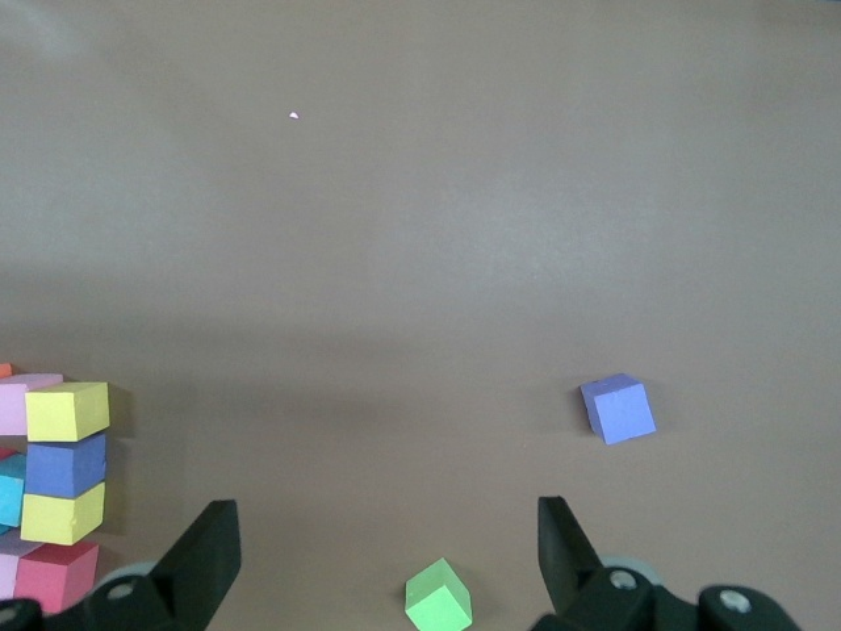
the blue-purple block located at (620,414) z-depth - 58.1 centimeters
the blue-purple block located at (620,414) aperture needed - 6.6 centimeters
